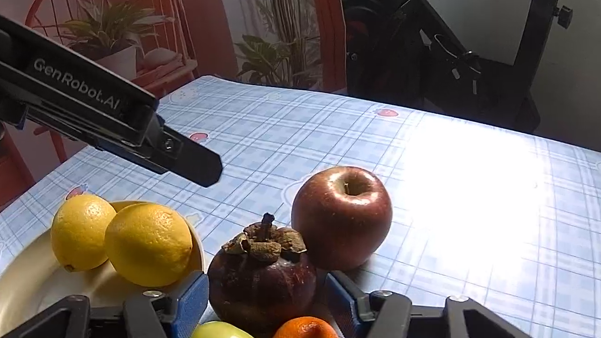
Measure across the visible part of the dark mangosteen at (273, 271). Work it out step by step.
Real span ~ 6.0 cm
Edges: (219, 316), (305, 246)
Span in pixels = sqrt((305 - 219)**2 + (316 - 246)**2) = 111 px
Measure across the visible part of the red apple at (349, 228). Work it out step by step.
Real span ~ 6.0 cm
Edges: (319, 172), (367, 260)
Span in pixels = sqrt((367 - 319)**2 + (260 - 172)**2) = 100 px
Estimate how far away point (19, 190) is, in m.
0.780
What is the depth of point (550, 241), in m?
0.194
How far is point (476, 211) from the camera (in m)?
0.237
